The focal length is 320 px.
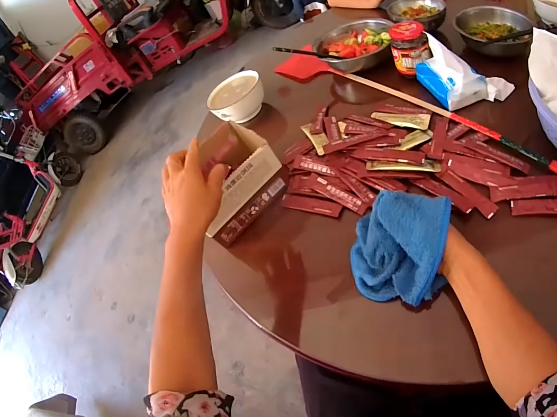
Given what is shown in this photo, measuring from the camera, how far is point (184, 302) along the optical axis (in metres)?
0.327

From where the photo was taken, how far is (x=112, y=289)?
65.81 inches

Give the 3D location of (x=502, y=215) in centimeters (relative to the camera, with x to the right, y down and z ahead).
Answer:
(31.2, 1.0, 37.4)

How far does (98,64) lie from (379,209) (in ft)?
9.460

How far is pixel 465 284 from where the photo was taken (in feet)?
1.028

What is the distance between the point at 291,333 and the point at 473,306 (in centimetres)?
34.7

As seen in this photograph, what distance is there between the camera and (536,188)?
349mm

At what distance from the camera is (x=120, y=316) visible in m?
1.535

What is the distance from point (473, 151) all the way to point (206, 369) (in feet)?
1.591

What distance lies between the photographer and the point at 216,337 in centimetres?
119.9

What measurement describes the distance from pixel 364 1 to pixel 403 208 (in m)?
0.833

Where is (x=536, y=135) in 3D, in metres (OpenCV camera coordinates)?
(0.471, -0.136, 0.443)

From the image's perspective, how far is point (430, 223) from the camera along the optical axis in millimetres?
334

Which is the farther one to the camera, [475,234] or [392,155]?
[392,155]

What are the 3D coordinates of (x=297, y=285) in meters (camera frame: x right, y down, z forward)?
(0.035, 0.151, 0.619)

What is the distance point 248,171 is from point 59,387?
7.836 ft

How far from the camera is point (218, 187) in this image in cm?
41.0

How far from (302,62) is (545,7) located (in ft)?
2.264

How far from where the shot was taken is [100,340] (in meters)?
1.544

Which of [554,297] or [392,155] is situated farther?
[392,155]
